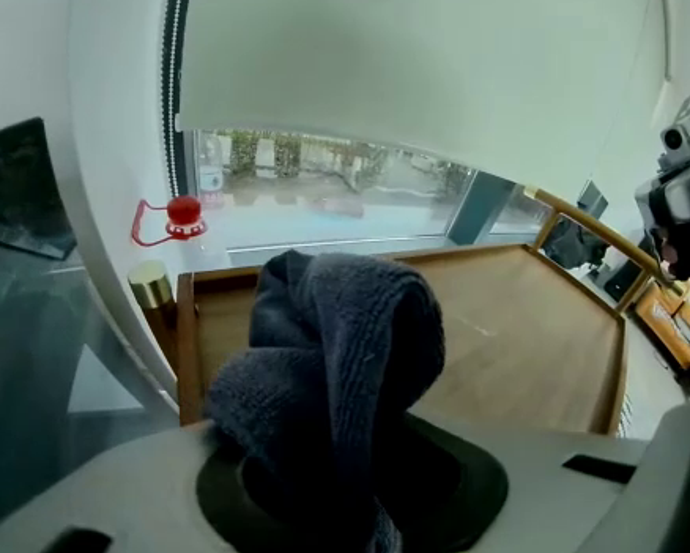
What distance is the point at column 446, row 315 from the camera at, in centimeters?
23.8

If you measured from the camera, would the point at column 158, row 232 or the point at column 377, row 270 be closer?
point at column 377, row 270

So how far is the point at column 268, row 145 from the point at column 158, row 232, in centimeters?
61.0

What is the range offset of the point at column 432, row 155 behind the point at column 353, row 353, in centimeters?
37.3

Which one is more in the foreground, the point at column 268, row 145 or the point at column 448, row 446?
point at column 448, row 446

